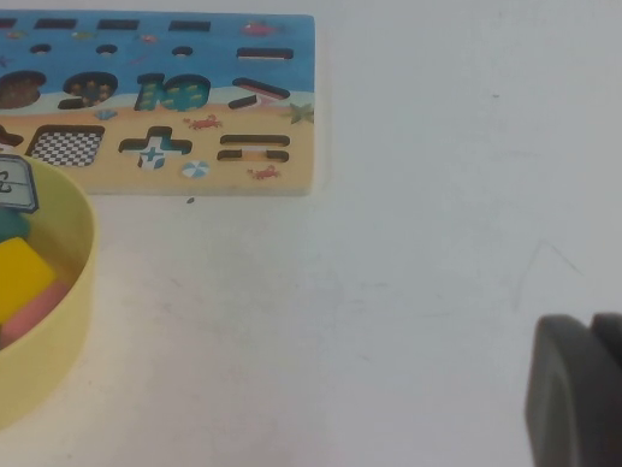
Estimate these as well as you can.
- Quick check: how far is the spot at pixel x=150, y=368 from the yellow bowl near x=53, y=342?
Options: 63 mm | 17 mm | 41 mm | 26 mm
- 41 mm
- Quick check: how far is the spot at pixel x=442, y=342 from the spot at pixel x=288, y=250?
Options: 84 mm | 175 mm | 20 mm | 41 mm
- 84 mm
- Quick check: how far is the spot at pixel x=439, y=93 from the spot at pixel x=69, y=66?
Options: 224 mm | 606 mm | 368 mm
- 224 mm
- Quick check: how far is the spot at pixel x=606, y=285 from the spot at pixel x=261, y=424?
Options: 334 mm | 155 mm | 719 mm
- 155 mm
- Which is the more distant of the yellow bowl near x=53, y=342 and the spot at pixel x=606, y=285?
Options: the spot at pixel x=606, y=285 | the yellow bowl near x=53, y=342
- the spot at pixel x=606, y=285
